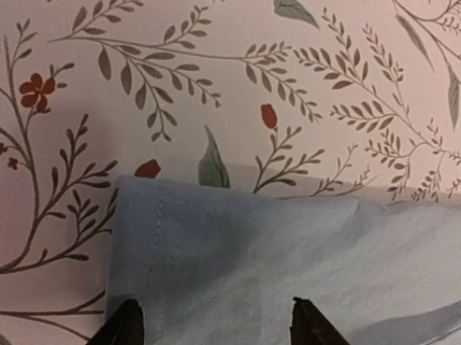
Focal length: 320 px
fingertip-to-blue cloth located at 416,281 distance: 13 cm
